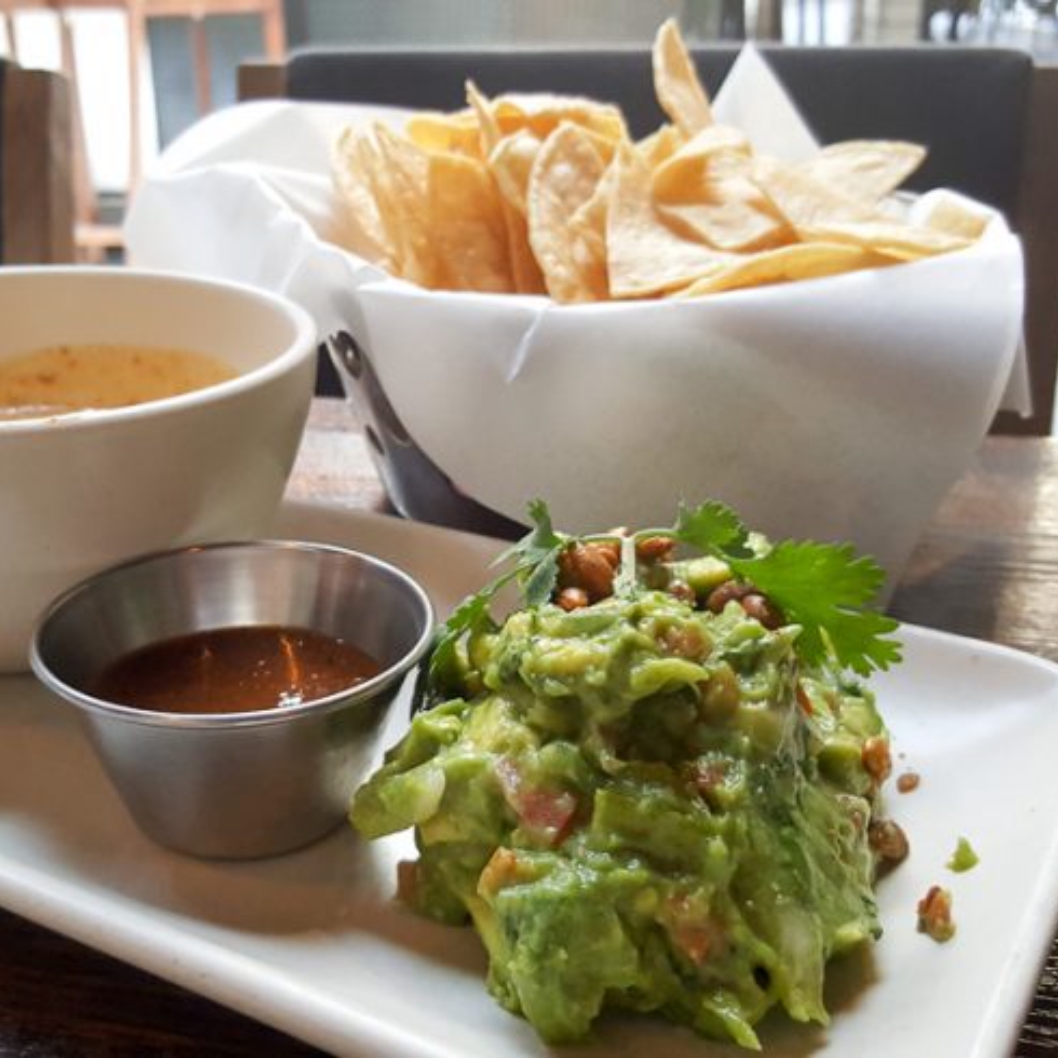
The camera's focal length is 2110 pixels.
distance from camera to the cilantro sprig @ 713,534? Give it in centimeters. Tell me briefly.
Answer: Depth: 35.0 centimetres.
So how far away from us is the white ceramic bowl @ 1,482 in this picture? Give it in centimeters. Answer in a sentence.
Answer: It's 36.1 centimetres away.
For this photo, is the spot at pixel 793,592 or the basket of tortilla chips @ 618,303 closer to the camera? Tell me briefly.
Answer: The spot at pixel 793,592, I think.
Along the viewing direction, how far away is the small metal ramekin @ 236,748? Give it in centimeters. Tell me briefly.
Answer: Approximately 33.4 centimetres.
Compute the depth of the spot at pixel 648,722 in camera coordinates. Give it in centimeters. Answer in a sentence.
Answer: The camera is 31.4 centimetres from the spot at pixel 648,722.
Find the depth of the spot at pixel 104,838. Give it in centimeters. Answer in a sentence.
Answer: Its depth is about 35.5 centimetres.
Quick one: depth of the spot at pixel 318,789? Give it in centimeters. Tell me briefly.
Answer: Maybe 34.4 centimetres.
